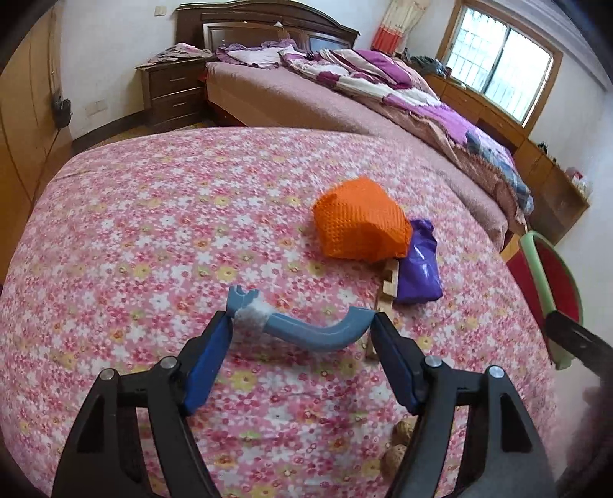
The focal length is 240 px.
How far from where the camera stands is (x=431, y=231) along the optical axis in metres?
0.17

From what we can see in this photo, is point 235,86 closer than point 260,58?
Yes

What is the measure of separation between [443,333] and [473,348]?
0.117ft

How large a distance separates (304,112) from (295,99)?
0.275 ft

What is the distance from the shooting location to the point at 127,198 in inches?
6.50

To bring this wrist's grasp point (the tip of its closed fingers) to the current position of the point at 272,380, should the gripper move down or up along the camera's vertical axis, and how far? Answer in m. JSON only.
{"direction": "down", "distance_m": 0.033}

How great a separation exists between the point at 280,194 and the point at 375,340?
0.475 feet

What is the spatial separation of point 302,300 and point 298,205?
8.8 cm

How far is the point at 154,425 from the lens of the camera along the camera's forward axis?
42mm

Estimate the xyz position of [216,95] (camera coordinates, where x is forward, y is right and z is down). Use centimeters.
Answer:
(116.2, -54.8, -99.0)

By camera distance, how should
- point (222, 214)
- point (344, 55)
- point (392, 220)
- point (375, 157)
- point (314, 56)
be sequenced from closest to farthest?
point (392, 220) → point (222, 214) → point (375, 157) → point (344, 55) → point (314, 56)

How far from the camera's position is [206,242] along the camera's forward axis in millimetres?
156

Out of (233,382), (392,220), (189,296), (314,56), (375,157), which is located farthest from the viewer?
(314,56)

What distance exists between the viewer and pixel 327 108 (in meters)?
0.76

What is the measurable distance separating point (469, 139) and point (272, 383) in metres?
0.88

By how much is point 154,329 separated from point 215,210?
0.10 meters

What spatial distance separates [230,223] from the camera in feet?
0.56

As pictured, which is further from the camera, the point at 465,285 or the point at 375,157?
the point at 375,157

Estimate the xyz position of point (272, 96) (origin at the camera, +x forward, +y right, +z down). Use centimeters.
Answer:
(87.8, -13.8, -69.9)

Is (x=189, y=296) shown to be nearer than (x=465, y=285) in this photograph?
Yes

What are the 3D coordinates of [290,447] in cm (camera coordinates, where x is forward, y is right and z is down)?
(9.0, -0.7, 9.9)

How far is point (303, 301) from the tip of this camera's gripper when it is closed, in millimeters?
14

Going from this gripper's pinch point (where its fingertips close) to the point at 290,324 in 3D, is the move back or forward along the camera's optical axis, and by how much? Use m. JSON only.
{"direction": "back", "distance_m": 0.026}

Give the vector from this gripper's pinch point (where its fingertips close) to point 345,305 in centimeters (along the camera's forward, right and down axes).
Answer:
(1.8, 2.7, -0.1)

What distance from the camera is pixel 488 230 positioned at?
53.1 centimetres

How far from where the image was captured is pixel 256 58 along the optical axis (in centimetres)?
119.4

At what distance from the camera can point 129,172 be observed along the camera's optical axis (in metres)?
0.19
